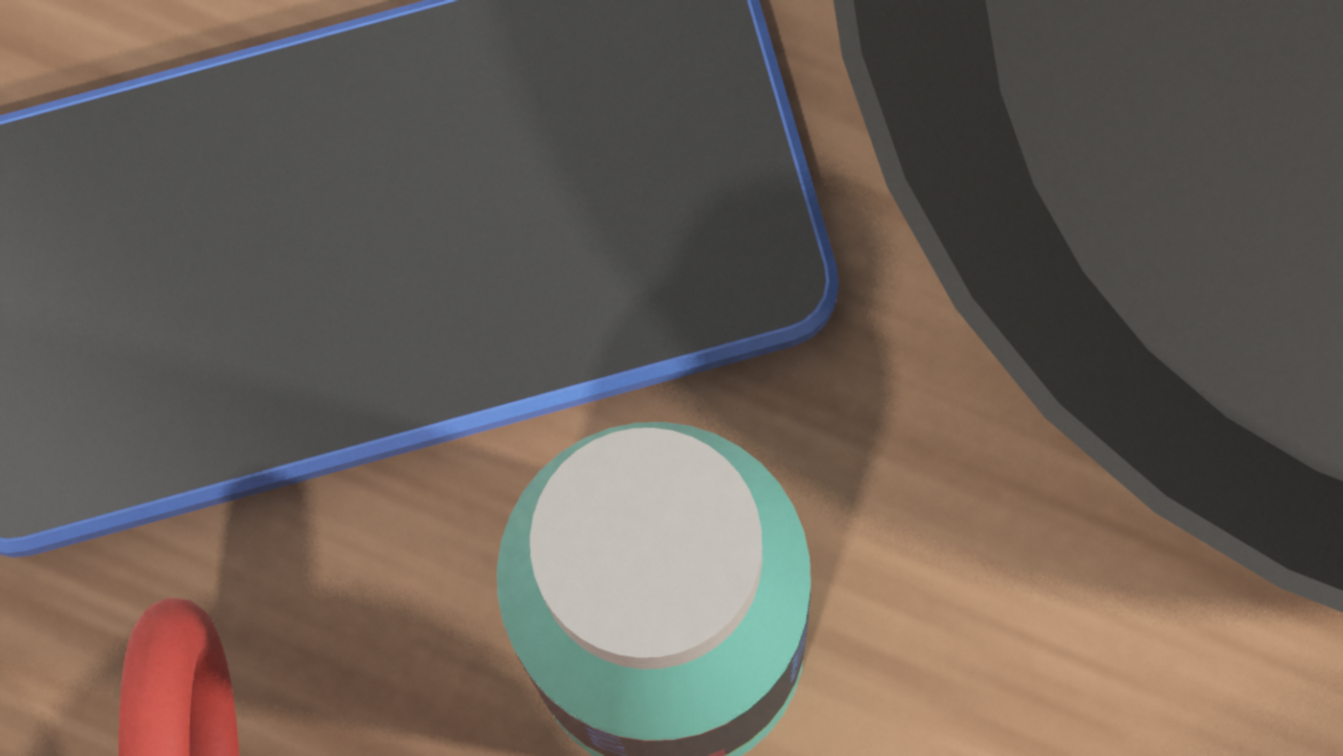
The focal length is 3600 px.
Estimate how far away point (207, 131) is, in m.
0.575
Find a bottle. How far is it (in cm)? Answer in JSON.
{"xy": [657, 592], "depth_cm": 46.3}
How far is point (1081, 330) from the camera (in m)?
0.553
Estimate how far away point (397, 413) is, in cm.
56.6
